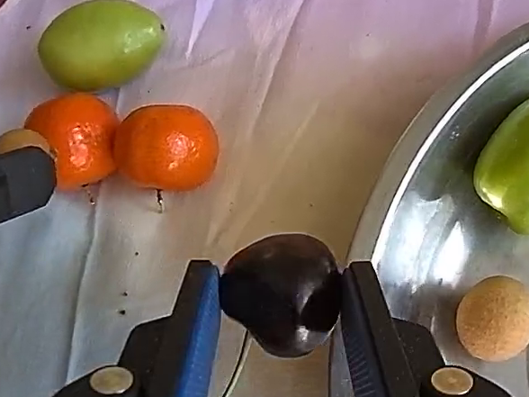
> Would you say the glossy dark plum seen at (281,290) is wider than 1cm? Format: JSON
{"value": true}
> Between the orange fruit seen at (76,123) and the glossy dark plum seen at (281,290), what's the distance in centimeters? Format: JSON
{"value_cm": 11.3}
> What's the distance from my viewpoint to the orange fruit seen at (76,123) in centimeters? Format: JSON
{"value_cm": 19.3}
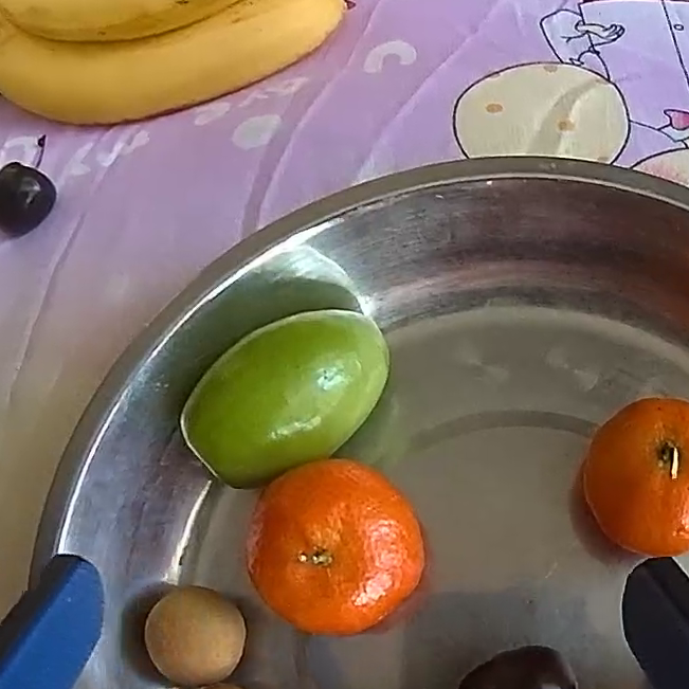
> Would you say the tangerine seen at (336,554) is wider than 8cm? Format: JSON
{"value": false}
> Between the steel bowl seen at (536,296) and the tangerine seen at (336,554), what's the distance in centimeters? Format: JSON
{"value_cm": 9.4}
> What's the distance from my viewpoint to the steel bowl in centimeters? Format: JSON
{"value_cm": 18.0}
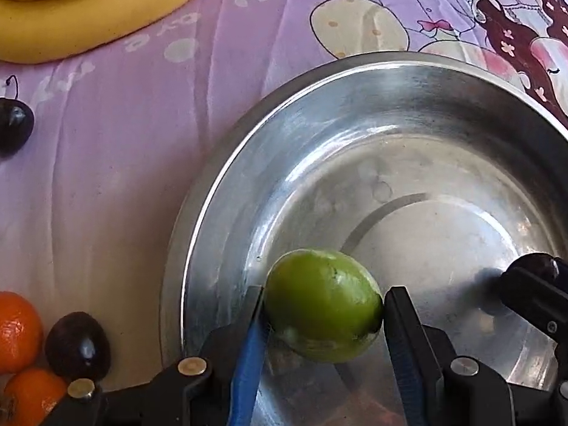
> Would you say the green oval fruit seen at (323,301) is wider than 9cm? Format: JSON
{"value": false}
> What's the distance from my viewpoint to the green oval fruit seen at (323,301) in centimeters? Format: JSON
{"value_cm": 10.3}
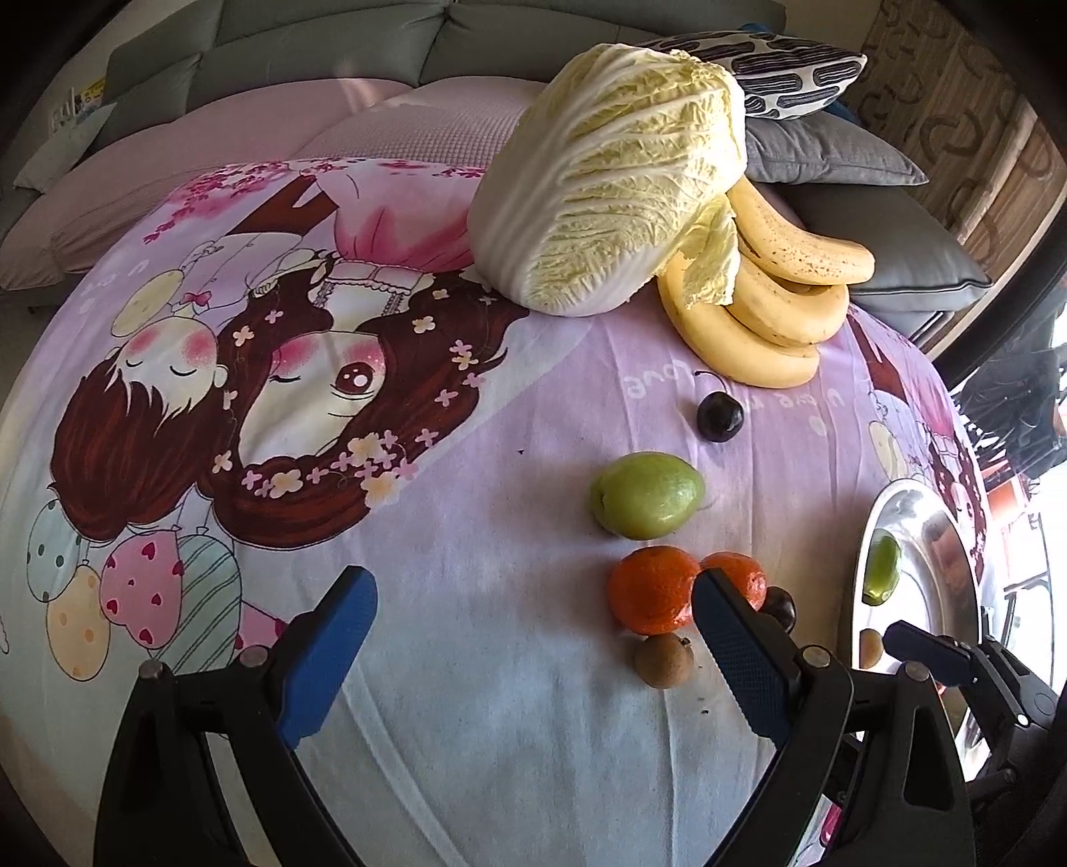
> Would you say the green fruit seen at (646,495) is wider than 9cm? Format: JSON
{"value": false}
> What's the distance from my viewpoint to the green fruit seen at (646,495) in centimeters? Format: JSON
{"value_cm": 16.4}
